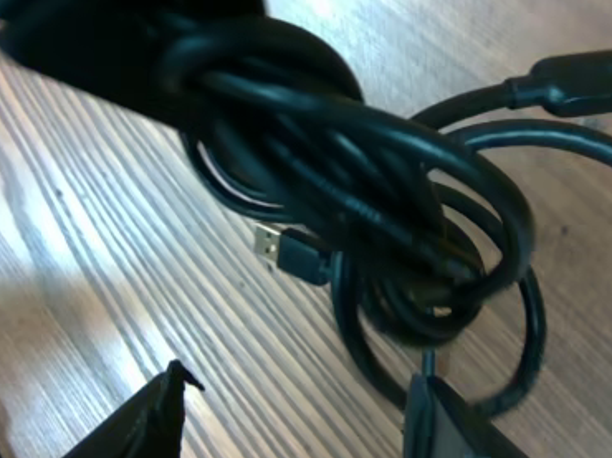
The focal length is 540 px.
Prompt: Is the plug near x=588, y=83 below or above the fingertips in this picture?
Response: In the picture, the plug near x=588, y=83 is above the fingertips.

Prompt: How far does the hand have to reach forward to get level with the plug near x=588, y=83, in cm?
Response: That'd be 8.1 cm.

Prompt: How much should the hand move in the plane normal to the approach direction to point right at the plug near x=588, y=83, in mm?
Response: Move 81 mm right and 39 mm up.

